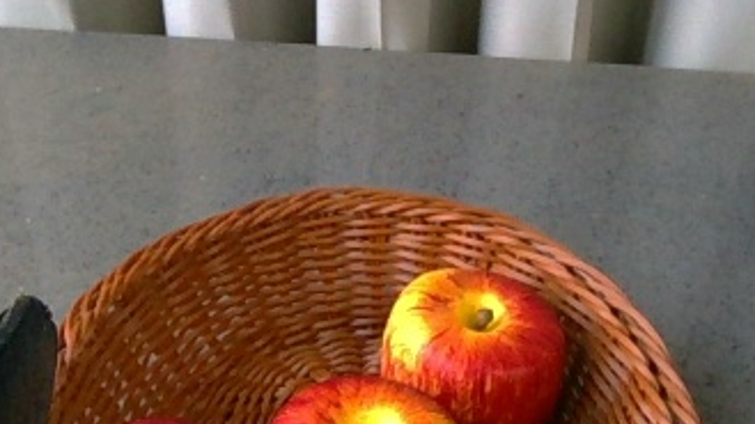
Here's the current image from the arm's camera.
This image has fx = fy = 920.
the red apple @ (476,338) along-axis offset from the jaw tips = 17.8 centimetres
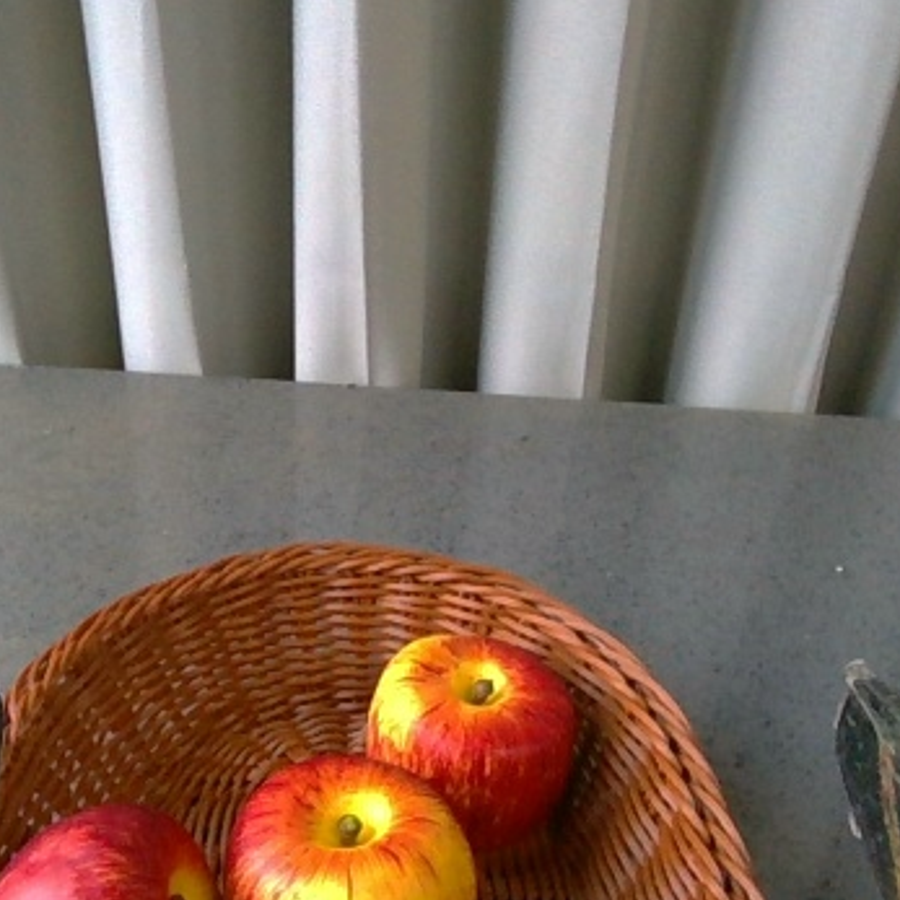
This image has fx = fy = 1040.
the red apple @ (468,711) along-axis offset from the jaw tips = 17.8 centimetres
